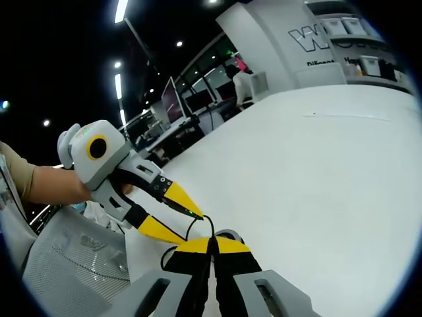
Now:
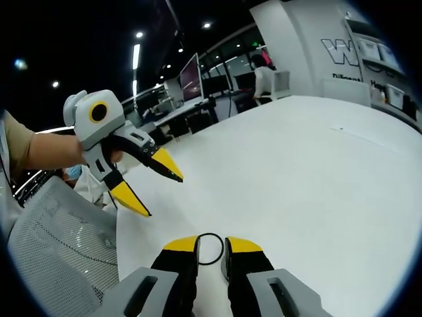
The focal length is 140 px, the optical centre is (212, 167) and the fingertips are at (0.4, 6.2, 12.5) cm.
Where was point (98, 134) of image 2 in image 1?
[102, 171]
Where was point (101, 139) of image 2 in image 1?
[107, 176]
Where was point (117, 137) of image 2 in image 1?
[123, 171]
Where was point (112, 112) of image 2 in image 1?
[113, 144]
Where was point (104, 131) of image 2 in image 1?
[108, 166]
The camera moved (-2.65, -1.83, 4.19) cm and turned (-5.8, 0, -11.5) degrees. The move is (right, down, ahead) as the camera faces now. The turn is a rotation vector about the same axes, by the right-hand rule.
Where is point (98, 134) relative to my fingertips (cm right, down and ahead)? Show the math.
Same point in image 1: (102, 171)
Lens distortion: too large to triangulate
Depth ≈ 13.5 cm
Right of the camera ≈ -15.0 cm
Down from the camera ≈ -4.4 cm
Offset = (right, down, depth) - fingertips = (-15.0, -4.4, 13.5) - (0.4, 6.2, 12.5) = (-15.4, -10.6, 1.0) cm
Would closing now pinch that exact spot? no
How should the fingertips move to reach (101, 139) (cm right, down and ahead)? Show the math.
Same point in image 1: (107, 176)
Lens distortion: too large to triangulate
Depth ≈ 14.6 cm
Right of the camera ≈ -15.5 cm
Down from the camera ≈ -3.9 cm
Offset = (right, down, depth) - fingertips = (-15.5, -3.9, 14.6) - (0.4, 6.2, 12.5) = (-15.9, -10.1, 2.1) cm
Would closing now pinch that exact spot? no
